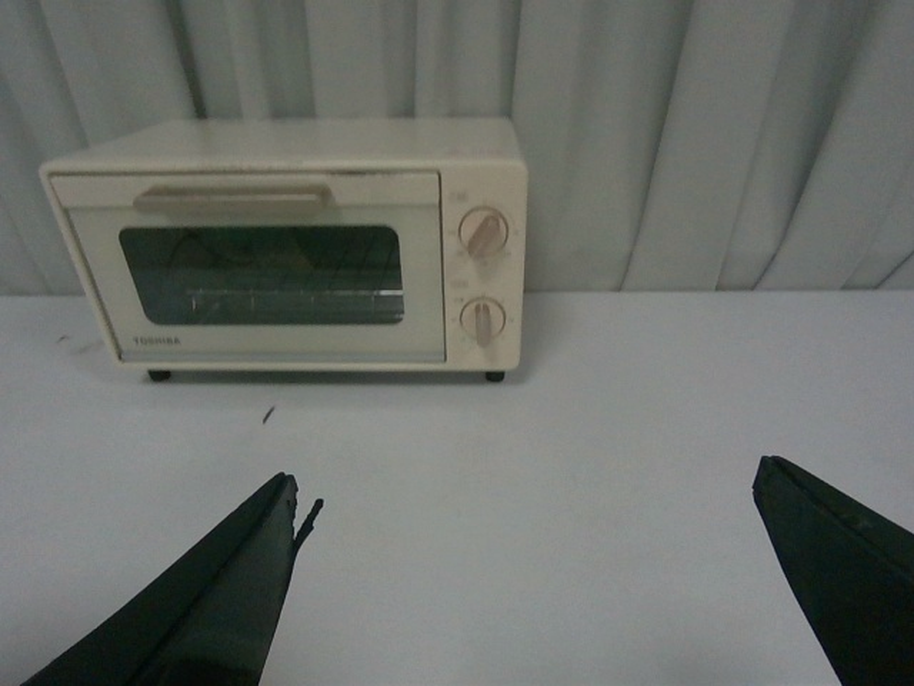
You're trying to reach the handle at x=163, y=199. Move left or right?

left

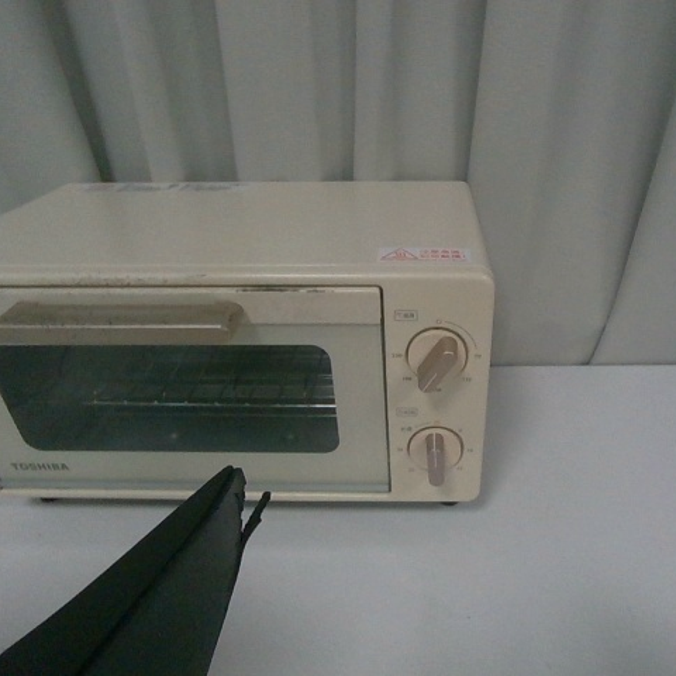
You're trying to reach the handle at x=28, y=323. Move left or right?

left

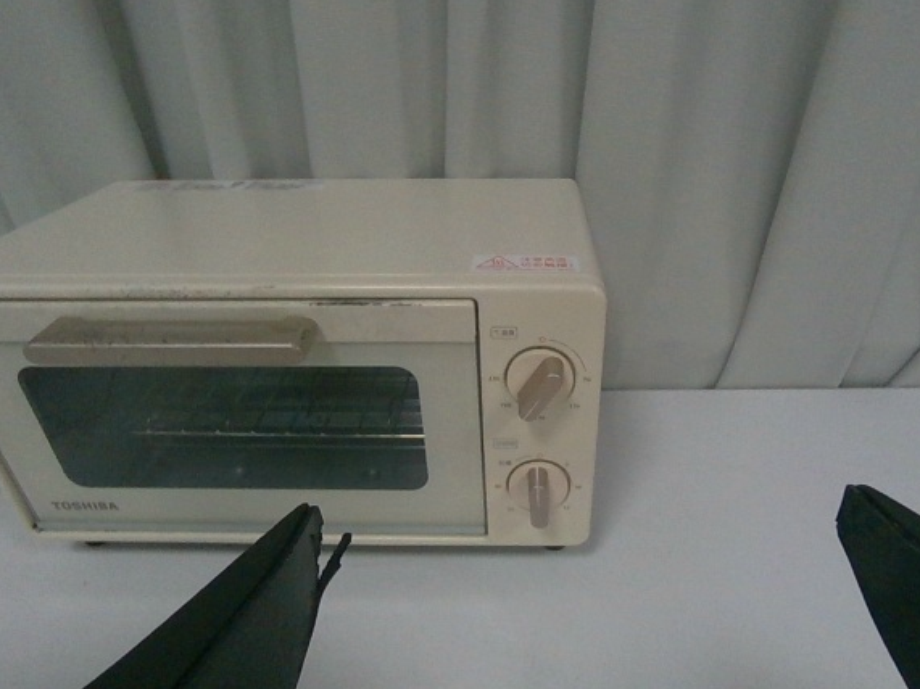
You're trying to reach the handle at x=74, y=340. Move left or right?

left

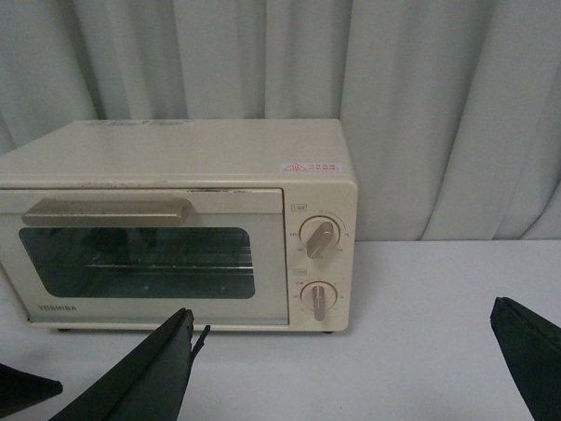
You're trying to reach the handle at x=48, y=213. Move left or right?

left

